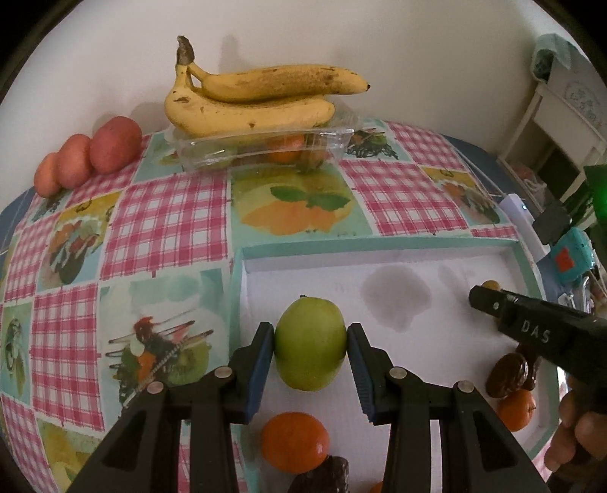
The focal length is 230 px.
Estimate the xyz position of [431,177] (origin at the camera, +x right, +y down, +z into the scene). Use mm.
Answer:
(169, -121, 269)

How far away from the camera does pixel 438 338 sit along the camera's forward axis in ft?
0.509

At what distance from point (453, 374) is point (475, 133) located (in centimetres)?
53.0

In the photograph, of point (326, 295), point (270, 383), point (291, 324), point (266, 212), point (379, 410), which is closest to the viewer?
point (379, 410)

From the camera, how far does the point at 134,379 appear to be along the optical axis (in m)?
0.118

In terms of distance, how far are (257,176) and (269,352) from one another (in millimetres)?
179

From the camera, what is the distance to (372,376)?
7.3 cm

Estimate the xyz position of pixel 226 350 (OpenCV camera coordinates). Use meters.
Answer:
(-0.053, 0.055, 0.141)

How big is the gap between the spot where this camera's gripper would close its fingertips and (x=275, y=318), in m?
0.028

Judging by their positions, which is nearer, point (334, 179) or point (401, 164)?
point (334, 179)

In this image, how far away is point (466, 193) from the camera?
0.263 metres

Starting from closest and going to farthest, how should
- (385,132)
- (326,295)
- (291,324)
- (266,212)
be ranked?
(291,324) < (326,295) < (266,212) < (385,132)

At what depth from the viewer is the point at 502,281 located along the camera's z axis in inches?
7.51

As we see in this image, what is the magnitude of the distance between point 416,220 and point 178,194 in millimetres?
236

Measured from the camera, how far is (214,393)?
6.3 centimetres

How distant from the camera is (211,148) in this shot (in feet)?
0.568

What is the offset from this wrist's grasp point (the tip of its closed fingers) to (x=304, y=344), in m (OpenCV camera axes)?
(-0.001, 0.001, -0.027)

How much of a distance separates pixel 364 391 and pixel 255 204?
0.171m

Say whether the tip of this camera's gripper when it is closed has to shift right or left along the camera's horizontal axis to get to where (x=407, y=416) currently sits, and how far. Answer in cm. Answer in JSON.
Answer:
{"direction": "right", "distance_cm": 2.9}

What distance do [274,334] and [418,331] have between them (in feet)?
0.357

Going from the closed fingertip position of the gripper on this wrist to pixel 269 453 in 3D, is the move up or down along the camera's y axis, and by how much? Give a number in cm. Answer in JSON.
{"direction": "down", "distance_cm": 5.9}

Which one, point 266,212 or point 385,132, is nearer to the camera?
point 266,212

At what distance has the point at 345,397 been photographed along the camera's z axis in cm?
13.0

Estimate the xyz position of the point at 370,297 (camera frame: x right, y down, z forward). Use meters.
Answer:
(0.046, 0.023, 0.164)

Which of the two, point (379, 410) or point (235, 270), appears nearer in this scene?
point (379, 410)

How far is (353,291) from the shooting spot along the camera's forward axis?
0.541 feet

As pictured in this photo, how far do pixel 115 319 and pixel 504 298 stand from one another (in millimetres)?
290
